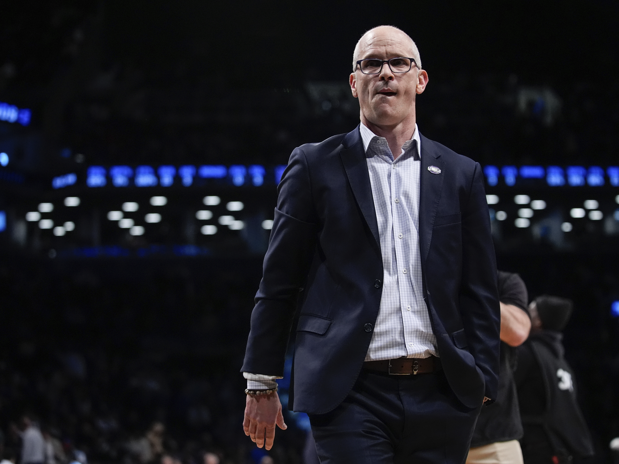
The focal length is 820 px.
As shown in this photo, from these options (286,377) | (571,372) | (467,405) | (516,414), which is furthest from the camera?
(286,377)

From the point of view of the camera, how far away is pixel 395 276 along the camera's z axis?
2.50 meters

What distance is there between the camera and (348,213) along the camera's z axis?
2.55 m

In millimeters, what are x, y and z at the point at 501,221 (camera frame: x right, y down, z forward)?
(6087, -344, 26062)

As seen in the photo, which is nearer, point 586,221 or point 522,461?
point 522,461

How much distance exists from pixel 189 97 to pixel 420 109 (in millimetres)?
7741

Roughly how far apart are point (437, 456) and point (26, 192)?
2299 cm

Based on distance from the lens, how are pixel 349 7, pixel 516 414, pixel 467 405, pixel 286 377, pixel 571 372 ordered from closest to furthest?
pixel 467 405
pixel 516 414
pixel 571 372
pixel 286 377
pixel 349 7

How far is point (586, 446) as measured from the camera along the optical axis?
4864 millimetres

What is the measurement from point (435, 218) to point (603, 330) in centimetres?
2066

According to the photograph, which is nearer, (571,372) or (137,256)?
(571,372)

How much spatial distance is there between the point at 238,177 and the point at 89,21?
9002 millimetres

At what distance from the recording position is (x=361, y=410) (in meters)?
2.39

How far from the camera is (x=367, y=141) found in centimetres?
269

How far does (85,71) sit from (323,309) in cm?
2637

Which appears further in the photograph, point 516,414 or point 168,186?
point 168,186

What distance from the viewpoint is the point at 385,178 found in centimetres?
264

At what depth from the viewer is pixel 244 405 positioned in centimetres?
1929

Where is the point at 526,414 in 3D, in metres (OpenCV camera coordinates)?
(1.30, 1.10, 4.93)

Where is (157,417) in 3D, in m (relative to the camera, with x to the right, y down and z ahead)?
(-3.09, 3.76, 16.62)

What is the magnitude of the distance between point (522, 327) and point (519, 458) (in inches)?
26.3

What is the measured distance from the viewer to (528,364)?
492 centimetres

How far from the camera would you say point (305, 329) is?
251cm
